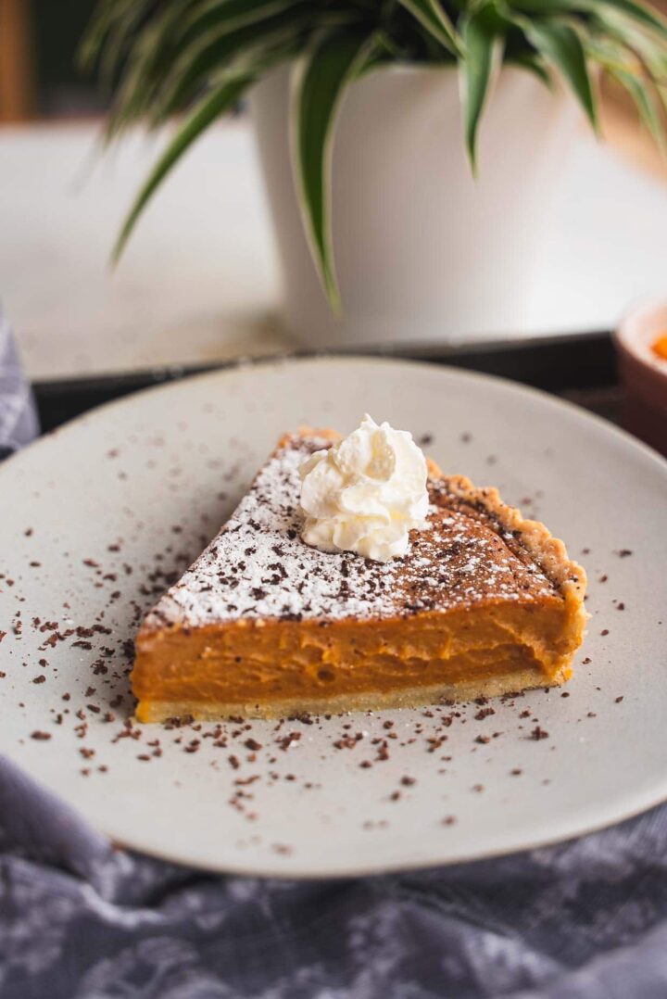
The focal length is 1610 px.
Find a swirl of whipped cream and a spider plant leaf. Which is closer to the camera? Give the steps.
Swirl of whipped cream: pixel (366, 492), depth ≈ 45.2 cm
Spider plant leaf: pixel (318, 135), depth ≈ 55.8 cm
Depths: 45.2 < 55.8
Closer to the camera: swirl of whipped cream
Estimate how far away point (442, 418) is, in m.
0.545
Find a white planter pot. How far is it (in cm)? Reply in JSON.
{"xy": [419, 207], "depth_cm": 59.2}
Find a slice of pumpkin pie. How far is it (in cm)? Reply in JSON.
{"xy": [359, 593], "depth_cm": 44.3}
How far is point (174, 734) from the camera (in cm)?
42.4
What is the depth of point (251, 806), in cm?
39.5
